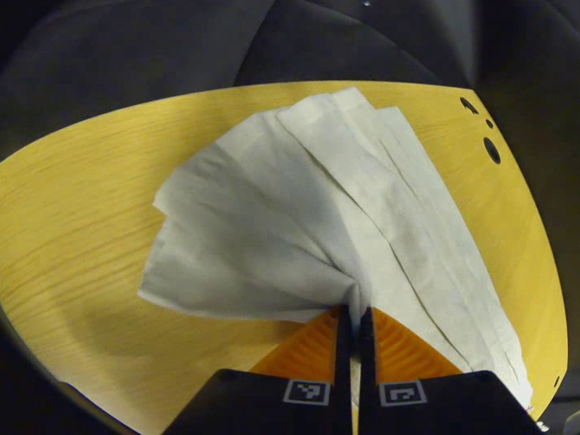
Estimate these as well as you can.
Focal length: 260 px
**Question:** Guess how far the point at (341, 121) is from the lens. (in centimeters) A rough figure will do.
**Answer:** 17 cm

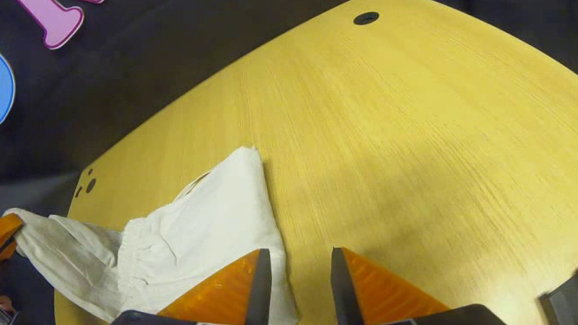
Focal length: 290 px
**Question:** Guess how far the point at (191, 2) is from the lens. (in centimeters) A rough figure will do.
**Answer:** 48 cm

